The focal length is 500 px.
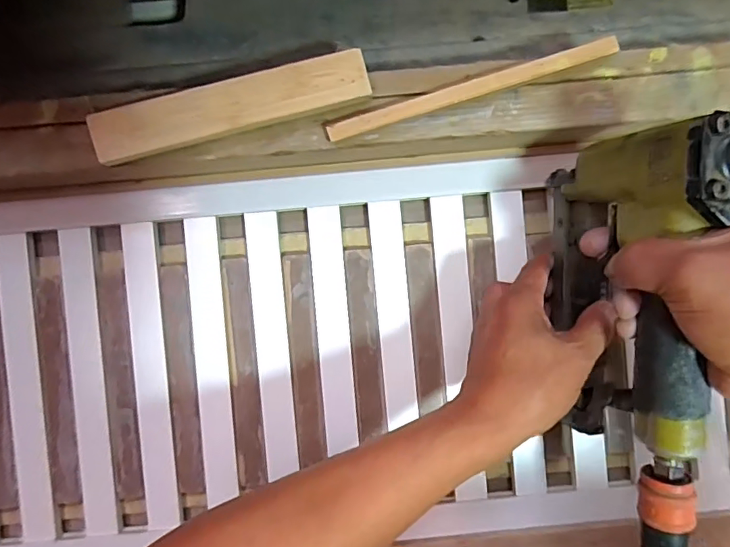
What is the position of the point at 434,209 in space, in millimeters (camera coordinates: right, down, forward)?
(53, -49, 383)

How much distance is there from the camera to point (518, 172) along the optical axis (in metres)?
0.382

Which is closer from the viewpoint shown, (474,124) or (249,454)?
(474,124)

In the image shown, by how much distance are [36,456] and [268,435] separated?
0.571 feet

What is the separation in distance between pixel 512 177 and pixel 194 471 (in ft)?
1.079

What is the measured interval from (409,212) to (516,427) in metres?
0.184

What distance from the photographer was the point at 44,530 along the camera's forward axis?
372 mm

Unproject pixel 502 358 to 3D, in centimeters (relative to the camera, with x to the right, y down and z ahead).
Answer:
(7.9, 4.9, 28.8)

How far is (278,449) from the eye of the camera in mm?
378

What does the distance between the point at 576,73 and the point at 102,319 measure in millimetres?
377

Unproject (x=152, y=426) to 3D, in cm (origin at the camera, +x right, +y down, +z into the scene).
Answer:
(-16.0, 11.5, 37.6)

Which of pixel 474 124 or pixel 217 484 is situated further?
pixel 217 484

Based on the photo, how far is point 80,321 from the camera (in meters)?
0.381

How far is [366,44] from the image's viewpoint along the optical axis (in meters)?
0.353

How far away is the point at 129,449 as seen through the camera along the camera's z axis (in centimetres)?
37.6

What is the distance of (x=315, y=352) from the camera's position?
1.244 feet

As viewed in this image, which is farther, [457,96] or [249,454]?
[249,454]

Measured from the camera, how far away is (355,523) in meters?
0.253

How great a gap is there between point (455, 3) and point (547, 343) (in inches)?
9.84

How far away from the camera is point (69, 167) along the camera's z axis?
0.332m

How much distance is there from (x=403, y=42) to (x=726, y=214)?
0.231 m
